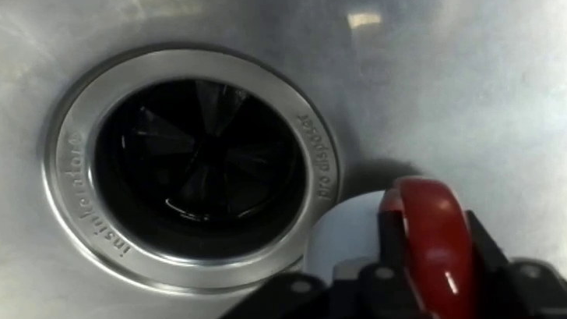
### With the gripper opened to 4.9cm, will the drain at 192,173 fit between the fingers?
no

